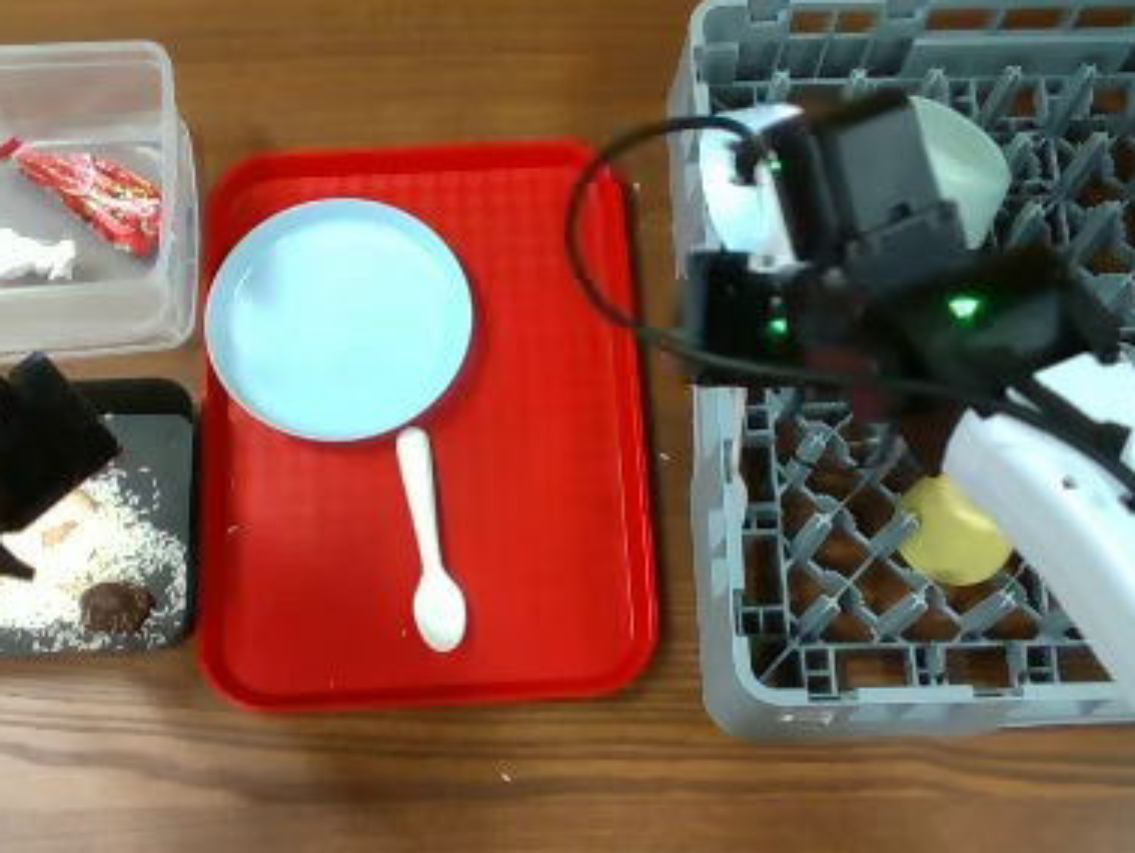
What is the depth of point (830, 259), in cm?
57.4
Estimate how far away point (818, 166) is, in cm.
56.0
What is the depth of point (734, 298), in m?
0.67
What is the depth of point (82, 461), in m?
0.69
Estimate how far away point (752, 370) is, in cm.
67.6
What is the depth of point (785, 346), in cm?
63.5
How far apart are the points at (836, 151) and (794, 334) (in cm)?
10.5
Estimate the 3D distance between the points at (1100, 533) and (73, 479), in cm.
46.4
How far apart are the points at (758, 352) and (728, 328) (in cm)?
1.9
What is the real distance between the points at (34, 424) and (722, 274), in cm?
34.3
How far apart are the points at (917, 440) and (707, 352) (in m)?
0.16
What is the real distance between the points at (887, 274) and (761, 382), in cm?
13.4
